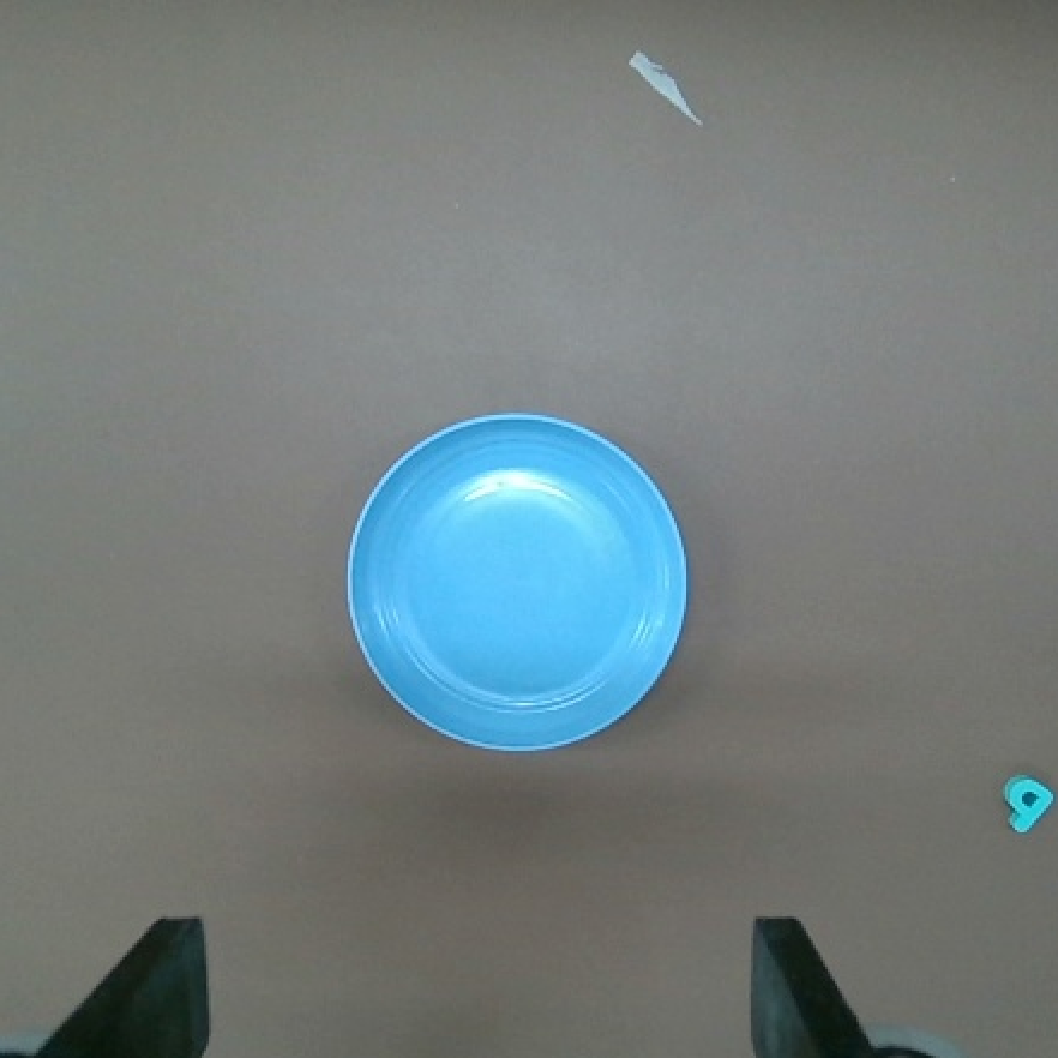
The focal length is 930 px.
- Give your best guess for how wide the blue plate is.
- 19.8 cm
